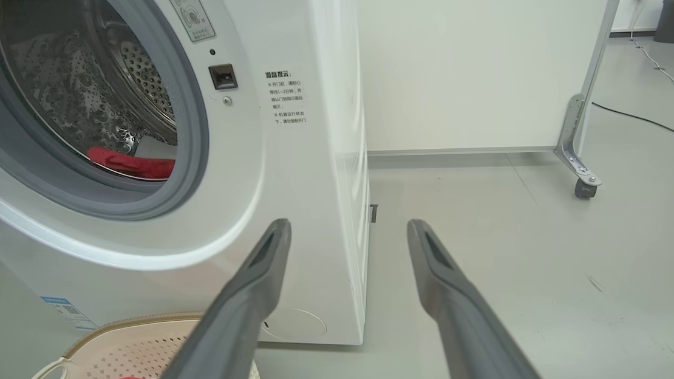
Can you estimate how far the castor at pixel column 583, row 189 is from the spot at column 524, row 120, in centimeters?
23.3 cm

the camera and the castor at pixel column 583, row 189 more than 40 cm apart? (yes/no)
yes

Need the closer of the spot at column 465, row 228 and the spot at column 234, row 22 to the camera.
the spot at column 234, row 22

How much further from the lens than the spot at column 74, row 198 is the spot at column 138, row 175, in centimeters?
7.3 cm

I need the actual distance from the spot at column 138, row 175 to the spot at column 74, row 198, not the on-screen one. (in centimeters)
8.8 cm

What's the depth of the spot at column 412, row 355 in this frame, in centimeters?
47.8 cm

